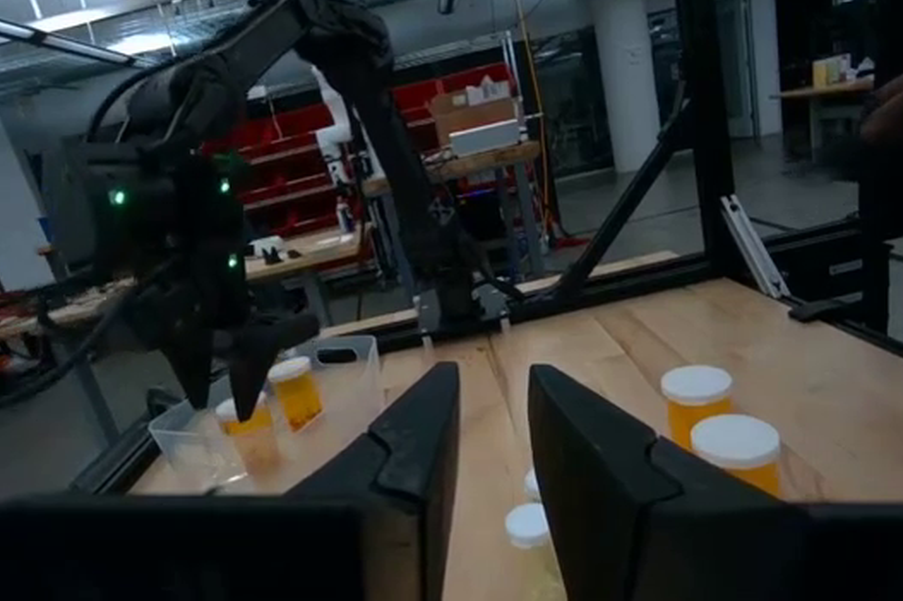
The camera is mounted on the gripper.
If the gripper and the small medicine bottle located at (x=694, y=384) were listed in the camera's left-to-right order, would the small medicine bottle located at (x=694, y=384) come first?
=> no
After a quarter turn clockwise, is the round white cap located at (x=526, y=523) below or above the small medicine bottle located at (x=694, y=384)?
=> above
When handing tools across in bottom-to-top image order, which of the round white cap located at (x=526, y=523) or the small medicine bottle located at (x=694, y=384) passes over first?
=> the round white cap
